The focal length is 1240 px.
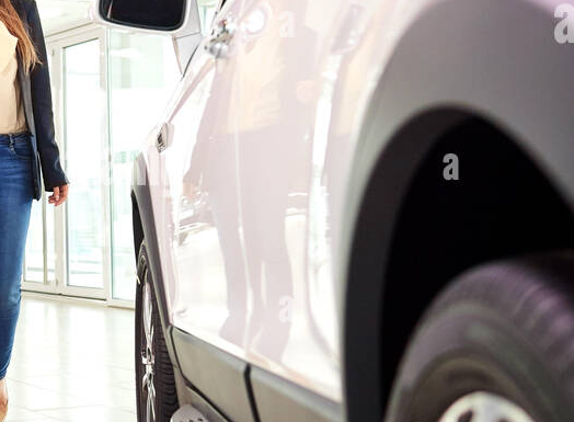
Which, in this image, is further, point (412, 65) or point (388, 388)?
point (388, 388)

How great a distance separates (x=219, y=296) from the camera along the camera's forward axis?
201 cm

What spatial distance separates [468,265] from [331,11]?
327 mm

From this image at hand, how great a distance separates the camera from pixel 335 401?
4.47 ft

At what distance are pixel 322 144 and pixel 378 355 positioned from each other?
0.24m

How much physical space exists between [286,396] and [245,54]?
54 cm

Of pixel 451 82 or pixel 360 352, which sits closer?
pixel 451 82

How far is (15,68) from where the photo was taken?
12.7ft

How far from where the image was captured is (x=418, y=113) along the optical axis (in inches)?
42.2

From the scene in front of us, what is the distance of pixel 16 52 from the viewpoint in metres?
3.87

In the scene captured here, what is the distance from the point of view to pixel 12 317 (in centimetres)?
391

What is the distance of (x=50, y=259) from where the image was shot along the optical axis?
12.1 meters

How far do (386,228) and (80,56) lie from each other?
10.9m

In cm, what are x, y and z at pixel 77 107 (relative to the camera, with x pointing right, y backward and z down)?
(-204, -1194, -101)

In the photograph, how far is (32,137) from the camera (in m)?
3.89

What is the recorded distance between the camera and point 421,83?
106 centimetres

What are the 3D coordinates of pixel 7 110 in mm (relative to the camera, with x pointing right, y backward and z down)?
(-878, -3818, -318)

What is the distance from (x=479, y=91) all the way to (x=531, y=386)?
23cm

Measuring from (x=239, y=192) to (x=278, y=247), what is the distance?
231 millimetres

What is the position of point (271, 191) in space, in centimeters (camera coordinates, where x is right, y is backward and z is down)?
(-2, -160, -3)
